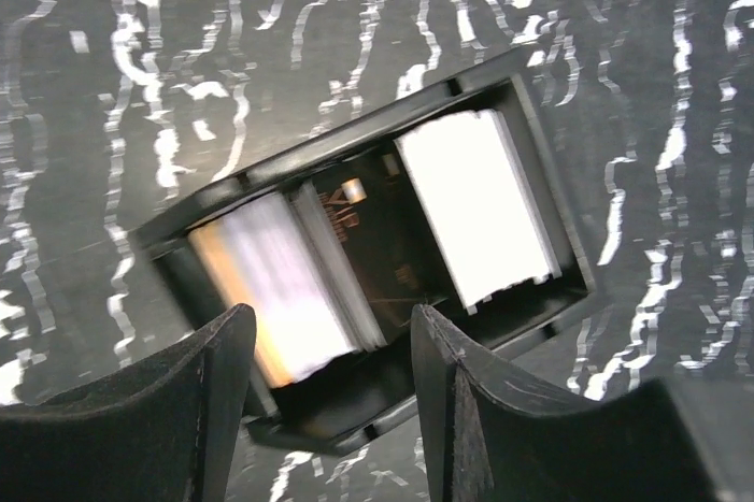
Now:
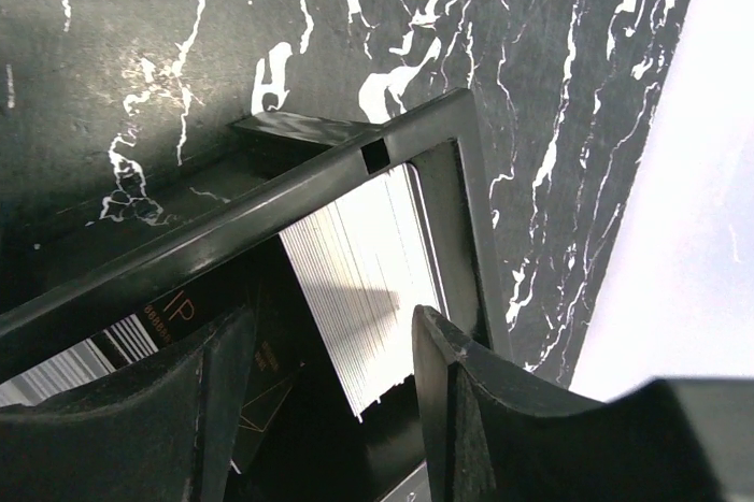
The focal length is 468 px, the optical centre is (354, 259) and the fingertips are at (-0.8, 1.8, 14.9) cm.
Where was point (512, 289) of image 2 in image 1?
[649, 270]
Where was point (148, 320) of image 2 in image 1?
[323, 210]
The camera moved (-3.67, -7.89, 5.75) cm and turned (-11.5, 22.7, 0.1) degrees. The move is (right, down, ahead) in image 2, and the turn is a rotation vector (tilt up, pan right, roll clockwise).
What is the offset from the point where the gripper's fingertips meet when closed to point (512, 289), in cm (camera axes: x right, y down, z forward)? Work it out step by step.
In image 1: (649, 270)
Lens distortion: small
Corrected for the turn = (649, 270) rotated by (11.5, -22.7, -0.1) degrees = (434, 179)
Parallax in y = 179 - 289 = -110 px
Pixels from centre = 179 - 259 = -80 px
Depth = (focal length * move down - pixels from centre * move ahead) / parallax = (468 * (-7.89) - (-80) * 5.75) / (-110) = (-3692.52 - (-460)) / (-110) = -3232.52 / (-110) = 29.4 cm
Right of the camera = (x - centre x) * depth / focal length = (512 - 354) * 29.4 / 468 = 9.9 cm
Down from the camera = (y - centre y) * depth / focal length = (289 - 259) * 29.4 / 468 = 1.9 cm
Offset = (right, down, depth) - fingertips = (9.9, 1.9, 29.4) - (-0.8, 1.8, 14.9) = (10.7, 0.1, 14.5) cm
Between the fingers? no
